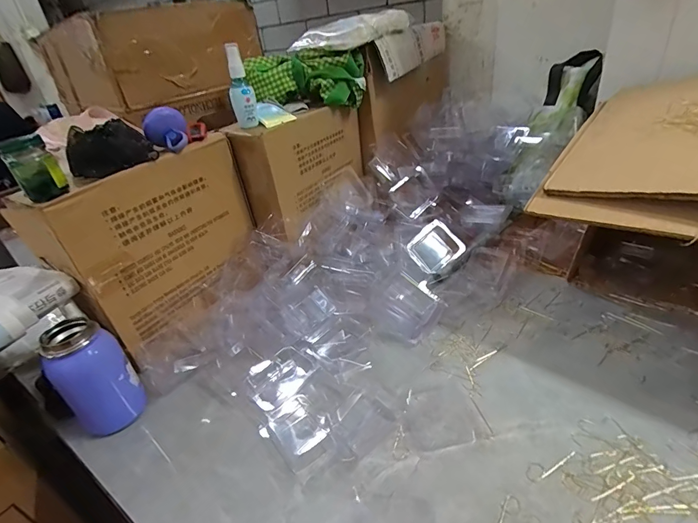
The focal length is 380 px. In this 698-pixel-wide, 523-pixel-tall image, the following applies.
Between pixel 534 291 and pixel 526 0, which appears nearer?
pixel 534 291

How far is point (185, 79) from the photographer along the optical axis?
2.490ft

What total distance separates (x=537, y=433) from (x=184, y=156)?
585 mm

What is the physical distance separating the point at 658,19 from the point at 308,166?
0.636 meters

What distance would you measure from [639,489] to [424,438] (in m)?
0.199

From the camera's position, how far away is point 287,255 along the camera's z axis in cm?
63.7

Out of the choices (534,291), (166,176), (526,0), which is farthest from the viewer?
(526,0)

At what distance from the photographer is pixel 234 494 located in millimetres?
397

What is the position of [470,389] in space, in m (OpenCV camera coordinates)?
(0.151, 0.158, 0.470)

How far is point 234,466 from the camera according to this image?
1.390 feet

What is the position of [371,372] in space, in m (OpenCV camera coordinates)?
(0.030, 0.148, 0.507)

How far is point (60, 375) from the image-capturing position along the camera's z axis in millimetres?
433

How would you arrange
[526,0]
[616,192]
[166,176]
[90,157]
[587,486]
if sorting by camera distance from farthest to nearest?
[526,0]
[166,176]
[90,157]
[616,192]
[587,486]

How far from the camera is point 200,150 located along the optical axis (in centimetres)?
58.1

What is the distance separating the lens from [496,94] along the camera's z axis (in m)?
0.958

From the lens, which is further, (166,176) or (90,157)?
(166,176)

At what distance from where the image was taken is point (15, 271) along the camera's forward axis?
538mm

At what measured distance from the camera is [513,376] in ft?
1.560

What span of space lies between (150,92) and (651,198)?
2.895ft

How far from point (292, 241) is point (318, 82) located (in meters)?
0.295

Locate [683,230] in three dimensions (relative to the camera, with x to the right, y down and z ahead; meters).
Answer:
(0.335, -0.031, 0.379)

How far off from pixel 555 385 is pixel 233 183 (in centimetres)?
55.6
